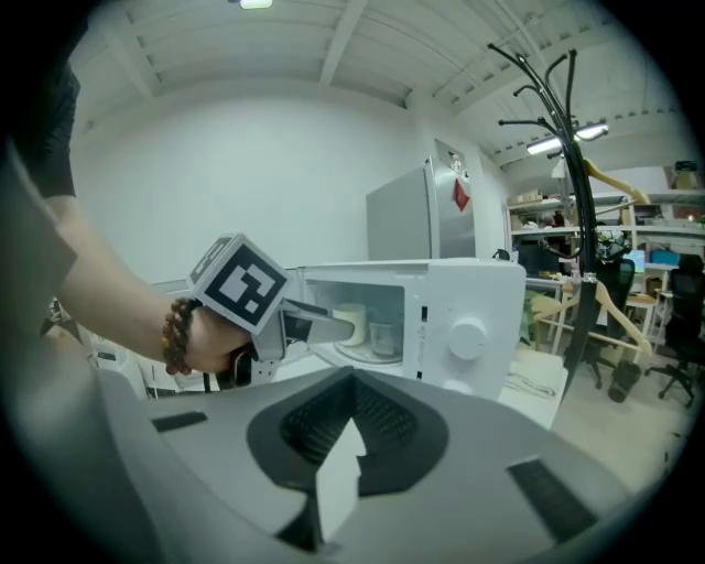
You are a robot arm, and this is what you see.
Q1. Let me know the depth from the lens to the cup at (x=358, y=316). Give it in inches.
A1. 15.4in

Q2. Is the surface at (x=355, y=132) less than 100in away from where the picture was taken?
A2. yes

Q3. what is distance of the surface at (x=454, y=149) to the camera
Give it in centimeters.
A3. 128.3cm

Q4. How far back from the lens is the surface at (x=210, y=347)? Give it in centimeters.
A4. 12.3cm

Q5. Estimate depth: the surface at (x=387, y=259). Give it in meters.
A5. 1.013m

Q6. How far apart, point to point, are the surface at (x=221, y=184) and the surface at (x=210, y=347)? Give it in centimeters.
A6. 121.1cm

